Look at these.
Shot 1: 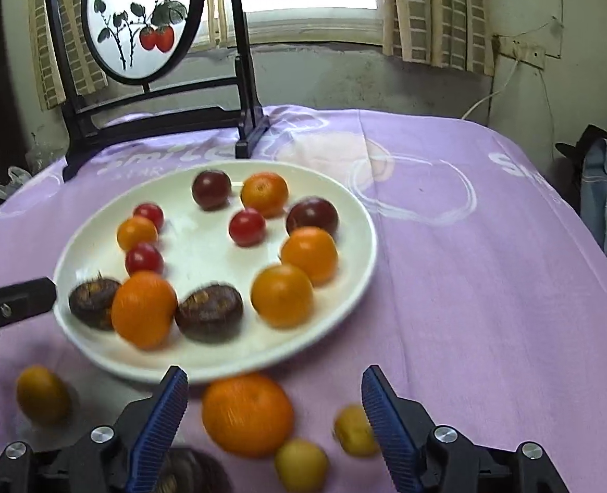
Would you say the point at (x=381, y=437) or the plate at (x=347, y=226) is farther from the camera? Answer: The plate at (x=347, y=226).
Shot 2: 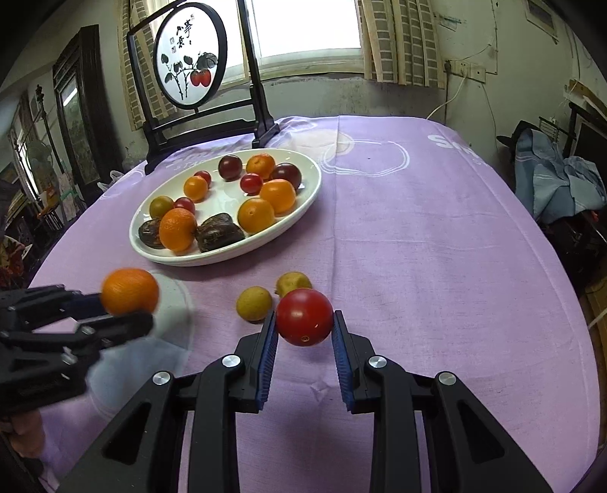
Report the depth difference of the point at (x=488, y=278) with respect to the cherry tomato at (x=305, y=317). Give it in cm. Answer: Approximately 5.3 centimetres.
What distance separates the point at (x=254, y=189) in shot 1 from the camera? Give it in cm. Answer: Approximately 28.1 centimetres.
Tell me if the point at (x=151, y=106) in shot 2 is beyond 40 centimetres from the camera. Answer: Yes.
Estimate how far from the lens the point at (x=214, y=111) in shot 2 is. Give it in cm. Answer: Approximately 46.3 centimetres.
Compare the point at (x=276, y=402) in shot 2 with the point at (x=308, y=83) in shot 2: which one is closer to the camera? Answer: The point at (x=276, y=402) in shot 2.
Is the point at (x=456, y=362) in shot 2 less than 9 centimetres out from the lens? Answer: No.
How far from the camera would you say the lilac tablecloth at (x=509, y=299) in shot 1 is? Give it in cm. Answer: Approximately 20.6 centimetres.
